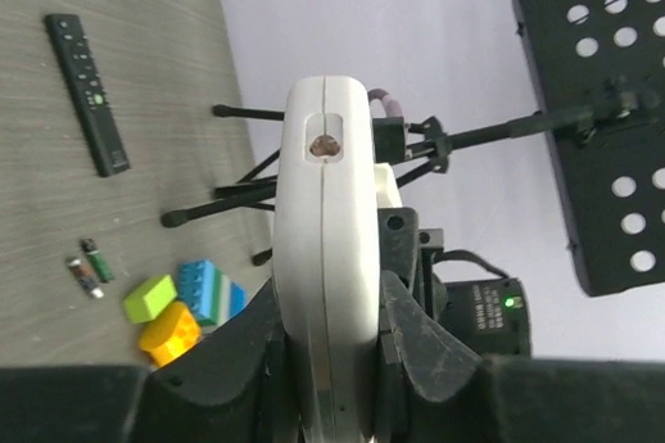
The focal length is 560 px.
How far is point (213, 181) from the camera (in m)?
0.75
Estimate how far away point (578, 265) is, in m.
0.65
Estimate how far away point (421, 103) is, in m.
0.87
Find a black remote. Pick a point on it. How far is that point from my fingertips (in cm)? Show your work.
Where the fingertips would meet: pixel (331, 272), depth ≈ 14.9 cm
Black remote: pixel (64, 23), depth ≈ 49.5 cm
Ahead = object depth - fingertip depth = 49.5 - 14.9 = 34.6 cm
Right of the fingertips ≈ -24.7 cm
Down from the fingertips ≈ -18.1 cm
Distance = √(ahead² + right² + down²) = √(34.6² + (-24.7)² + (-18.1)²) = 46.2 cm
